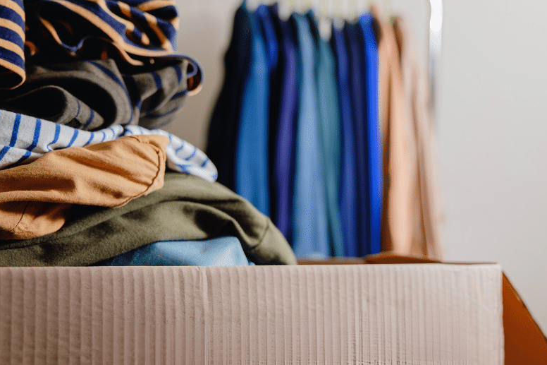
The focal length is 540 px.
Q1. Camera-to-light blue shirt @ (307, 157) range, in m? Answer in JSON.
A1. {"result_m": 1.16}

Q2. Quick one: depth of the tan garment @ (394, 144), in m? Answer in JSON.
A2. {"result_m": 1.20}

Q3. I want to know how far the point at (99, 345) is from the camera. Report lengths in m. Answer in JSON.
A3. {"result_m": 0.54}

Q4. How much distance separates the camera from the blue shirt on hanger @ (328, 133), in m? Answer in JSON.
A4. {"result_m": 1.20}

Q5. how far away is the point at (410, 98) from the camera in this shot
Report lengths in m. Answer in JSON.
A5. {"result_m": 1.24}

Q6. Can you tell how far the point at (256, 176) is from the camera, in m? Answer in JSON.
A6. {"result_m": 1.15}

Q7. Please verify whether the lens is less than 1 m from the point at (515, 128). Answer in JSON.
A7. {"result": false}

